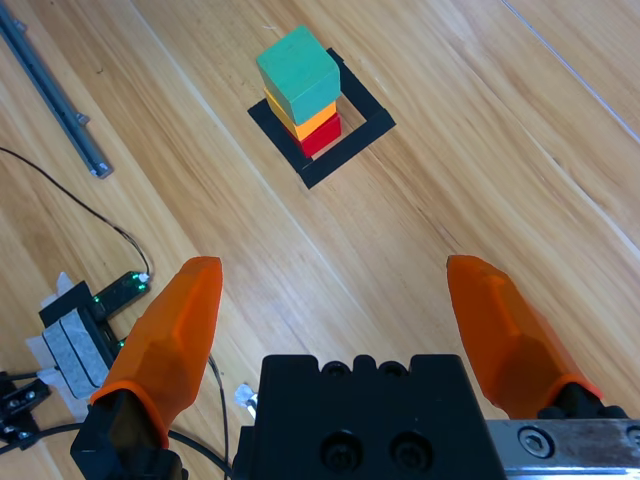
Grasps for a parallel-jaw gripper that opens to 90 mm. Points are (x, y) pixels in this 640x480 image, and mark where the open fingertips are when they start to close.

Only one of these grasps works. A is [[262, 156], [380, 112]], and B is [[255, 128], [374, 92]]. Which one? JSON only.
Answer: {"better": "B", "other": "slips"}

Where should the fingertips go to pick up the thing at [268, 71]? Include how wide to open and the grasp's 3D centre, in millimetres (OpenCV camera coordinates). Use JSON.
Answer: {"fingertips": [[256, 125], [345, 44]], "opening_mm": 88, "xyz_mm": [-14, -119, 285]}

